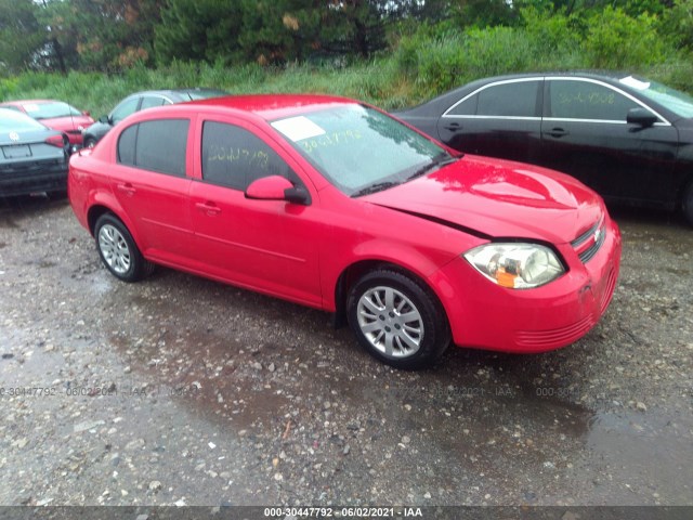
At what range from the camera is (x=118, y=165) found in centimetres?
479

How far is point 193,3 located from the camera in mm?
17812

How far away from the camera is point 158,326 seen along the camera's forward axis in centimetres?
437

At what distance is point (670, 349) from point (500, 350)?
4.07ft

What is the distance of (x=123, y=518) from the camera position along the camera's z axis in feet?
8.55

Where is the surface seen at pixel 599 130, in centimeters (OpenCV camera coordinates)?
(246, -126, 550)

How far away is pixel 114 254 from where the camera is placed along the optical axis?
5141mm

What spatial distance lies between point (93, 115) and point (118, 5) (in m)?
8.72

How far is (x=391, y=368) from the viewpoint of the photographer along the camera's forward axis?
3557 millimetres

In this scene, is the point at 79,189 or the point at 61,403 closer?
the point at 61,403

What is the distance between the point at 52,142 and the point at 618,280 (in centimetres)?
753

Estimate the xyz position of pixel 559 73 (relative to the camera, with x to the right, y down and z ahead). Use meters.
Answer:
(2.18, -1.92, 5.80)

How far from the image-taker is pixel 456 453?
2861 mm

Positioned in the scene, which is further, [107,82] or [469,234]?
[107,82]

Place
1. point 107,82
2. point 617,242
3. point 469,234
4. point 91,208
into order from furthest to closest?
point 107,82 > point 91,208 > point 617,242 > point 469,234

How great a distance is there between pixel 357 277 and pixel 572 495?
1.68 m

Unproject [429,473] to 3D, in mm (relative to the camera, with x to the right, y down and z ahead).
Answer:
(402, 1039, 2744)

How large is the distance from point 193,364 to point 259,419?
0.83m

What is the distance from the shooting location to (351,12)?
52.6 feet

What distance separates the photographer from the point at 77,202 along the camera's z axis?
5305mm

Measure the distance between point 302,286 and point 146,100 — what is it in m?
7.51

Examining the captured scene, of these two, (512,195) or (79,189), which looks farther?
(79,189)

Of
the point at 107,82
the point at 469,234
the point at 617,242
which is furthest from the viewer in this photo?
the point at 107,82
